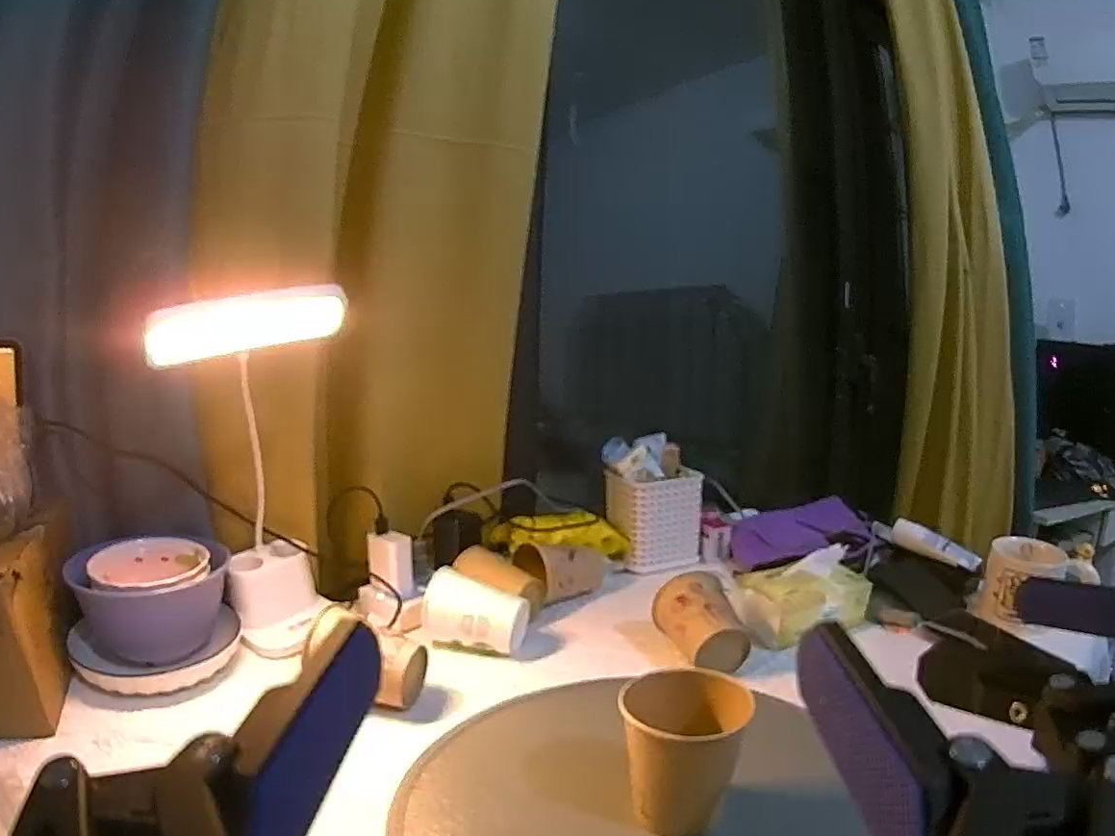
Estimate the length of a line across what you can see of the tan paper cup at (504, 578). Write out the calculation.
True size ≈ 9.7 cm
Endpoints: (461, 552), (544, 602)
Apparent size = sqrt((544 - 461)^2 + (602 - 552)^2) = 97 px
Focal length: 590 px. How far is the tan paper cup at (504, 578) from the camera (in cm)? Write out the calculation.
Depth = focal length * true size / apparent size = 590 * 9.7 / 97 = 59.0 cm
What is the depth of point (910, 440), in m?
1.123
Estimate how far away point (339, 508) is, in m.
0.571
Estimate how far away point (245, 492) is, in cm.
49.6
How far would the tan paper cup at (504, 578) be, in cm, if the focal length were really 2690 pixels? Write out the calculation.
Depth = focal length * true size / apparent size = 2690 * 9.7 / 97 = 269.0 cm
